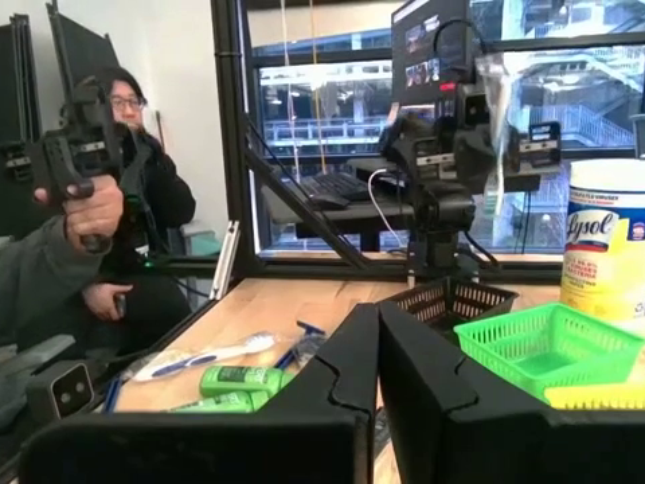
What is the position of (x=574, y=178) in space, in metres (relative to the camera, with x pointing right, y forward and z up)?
(0.340, 0.572, 0.086)

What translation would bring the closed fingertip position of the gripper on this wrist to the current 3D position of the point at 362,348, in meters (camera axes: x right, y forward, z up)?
(-0.008, -0.031, 0.000)

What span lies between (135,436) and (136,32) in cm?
377.4

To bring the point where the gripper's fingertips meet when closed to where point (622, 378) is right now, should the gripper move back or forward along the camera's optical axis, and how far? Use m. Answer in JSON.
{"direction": "forward", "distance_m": 0.306}

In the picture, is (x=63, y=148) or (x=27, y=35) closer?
(x=63, y=148)

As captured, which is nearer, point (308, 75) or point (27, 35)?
point (27, 35)

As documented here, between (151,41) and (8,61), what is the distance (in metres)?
0.98

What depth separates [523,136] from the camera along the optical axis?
536mm

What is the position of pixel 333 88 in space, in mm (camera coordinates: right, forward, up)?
(95, 3508, 1238)

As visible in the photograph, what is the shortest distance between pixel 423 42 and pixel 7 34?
246.2 cm

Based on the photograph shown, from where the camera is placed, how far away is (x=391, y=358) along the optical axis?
83 millimetres

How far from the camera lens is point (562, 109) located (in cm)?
338.7

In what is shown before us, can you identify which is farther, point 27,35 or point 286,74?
point 286,74

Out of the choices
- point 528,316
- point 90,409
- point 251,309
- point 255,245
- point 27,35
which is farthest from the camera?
point 27,35

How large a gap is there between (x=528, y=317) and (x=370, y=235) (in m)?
0.67

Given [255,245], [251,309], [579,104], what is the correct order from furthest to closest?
[579,104], [255,245], [251,309]

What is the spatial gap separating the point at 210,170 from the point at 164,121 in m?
0.51

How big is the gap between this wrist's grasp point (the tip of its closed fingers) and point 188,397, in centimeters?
41.0

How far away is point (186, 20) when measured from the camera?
10.408 ft

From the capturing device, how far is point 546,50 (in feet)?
10.95

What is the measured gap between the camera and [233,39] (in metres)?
0.76

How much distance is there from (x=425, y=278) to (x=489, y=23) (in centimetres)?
340.9

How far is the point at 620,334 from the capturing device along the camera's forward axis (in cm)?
43.1

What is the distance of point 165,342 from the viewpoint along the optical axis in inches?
23.44

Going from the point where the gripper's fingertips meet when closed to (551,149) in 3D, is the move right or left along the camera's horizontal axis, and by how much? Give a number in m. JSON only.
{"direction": "right", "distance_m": 0.272}

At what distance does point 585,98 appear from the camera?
3320 mm

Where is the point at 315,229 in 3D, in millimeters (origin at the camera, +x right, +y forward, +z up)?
(-13, 810, 24)
